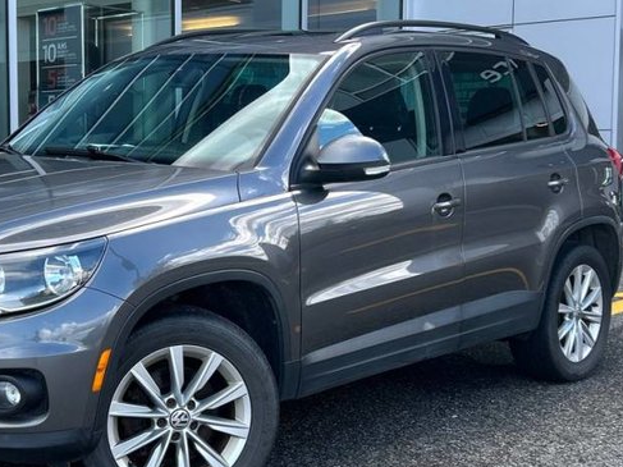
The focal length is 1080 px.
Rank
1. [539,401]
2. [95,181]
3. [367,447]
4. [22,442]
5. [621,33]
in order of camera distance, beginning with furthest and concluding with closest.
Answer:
[621,33]
[539,401]
[367,447]
[95,181]
[22,442]

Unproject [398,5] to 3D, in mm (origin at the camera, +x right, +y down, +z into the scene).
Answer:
(1160, -3067, 14833)

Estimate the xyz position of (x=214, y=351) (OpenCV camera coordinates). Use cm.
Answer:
(-32, 39, 356)

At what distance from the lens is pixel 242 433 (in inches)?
144

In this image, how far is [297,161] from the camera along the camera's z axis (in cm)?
398

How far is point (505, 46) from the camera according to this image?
18.1ft

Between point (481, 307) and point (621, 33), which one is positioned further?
point (621, 33)

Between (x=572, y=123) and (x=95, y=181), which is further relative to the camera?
(x=572, y=123)

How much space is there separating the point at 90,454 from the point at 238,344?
0.62 metres

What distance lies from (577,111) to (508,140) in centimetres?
86

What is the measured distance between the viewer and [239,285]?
149 inches

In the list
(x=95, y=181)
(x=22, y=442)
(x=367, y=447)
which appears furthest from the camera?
(x=367, y=447)

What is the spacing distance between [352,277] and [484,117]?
1375 millimetres

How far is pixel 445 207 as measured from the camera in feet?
15.0

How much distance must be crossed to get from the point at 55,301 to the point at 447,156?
6.93ft

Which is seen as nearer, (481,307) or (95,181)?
(95,181)

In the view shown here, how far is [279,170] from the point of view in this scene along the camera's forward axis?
12.9 feet

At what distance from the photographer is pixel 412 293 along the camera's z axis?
14.4ft

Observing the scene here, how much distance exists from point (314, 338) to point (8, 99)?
647 centimetres

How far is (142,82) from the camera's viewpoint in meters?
4.63

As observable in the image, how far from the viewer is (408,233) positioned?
436 cm

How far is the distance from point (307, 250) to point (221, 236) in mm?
400

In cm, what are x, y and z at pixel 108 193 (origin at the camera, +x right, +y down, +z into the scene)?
(-68, -13, 355)
